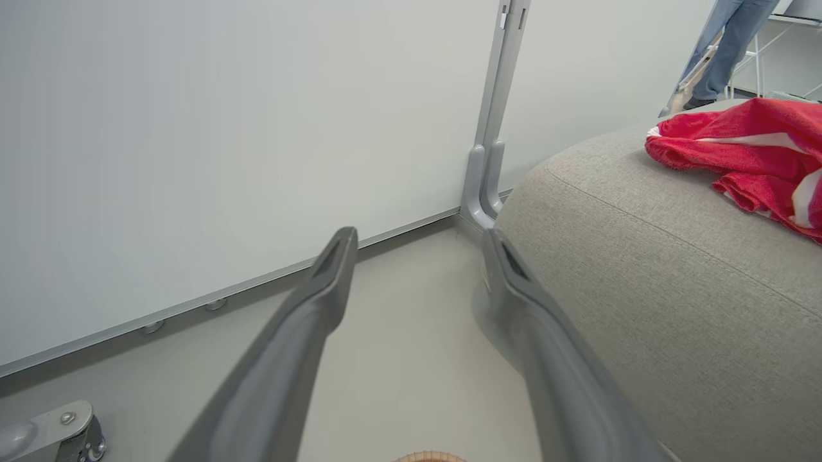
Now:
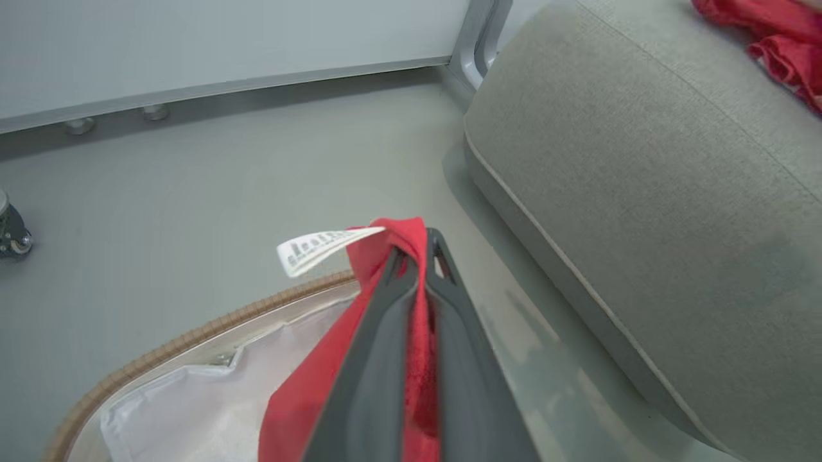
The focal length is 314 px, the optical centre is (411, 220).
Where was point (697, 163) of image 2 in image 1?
[701, 302]
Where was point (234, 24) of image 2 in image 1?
[282, 228]
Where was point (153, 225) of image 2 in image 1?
hidden
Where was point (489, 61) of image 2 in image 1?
[494, 205]
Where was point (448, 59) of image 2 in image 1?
[458, 209]
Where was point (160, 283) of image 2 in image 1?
out of view
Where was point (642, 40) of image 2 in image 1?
[613, 200]
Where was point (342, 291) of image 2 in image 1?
out of view
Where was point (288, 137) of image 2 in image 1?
hidden
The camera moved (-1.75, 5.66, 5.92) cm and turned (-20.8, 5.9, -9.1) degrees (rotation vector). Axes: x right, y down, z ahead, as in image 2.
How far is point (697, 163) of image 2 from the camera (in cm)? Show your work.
Same point in image 1: (701, 302)
Lens distortion: too large to triangulate
Depth by eye: about 26.6 cm
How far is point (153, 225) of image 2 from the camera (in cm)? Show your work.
Same point in image 1: hidden, so can't triangulate
Depth by eye: about 40.7 cm
